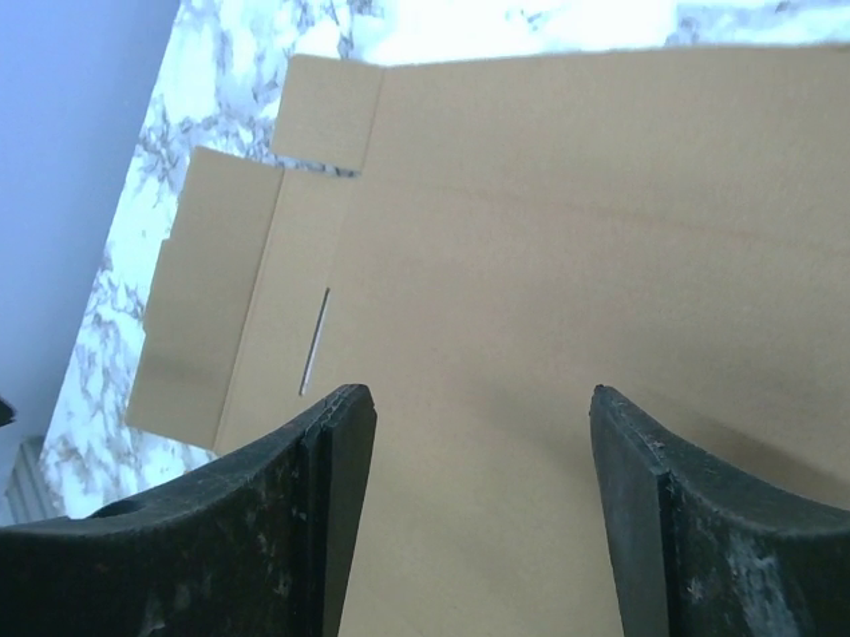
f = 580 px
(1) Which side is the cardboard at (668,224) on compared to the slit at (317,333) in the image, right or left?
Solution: right
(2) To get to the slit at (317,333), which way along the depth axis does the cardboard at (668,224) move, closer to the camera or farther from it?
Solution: farther
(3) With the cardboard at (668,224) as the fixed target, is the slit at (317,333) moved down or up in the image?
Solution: up
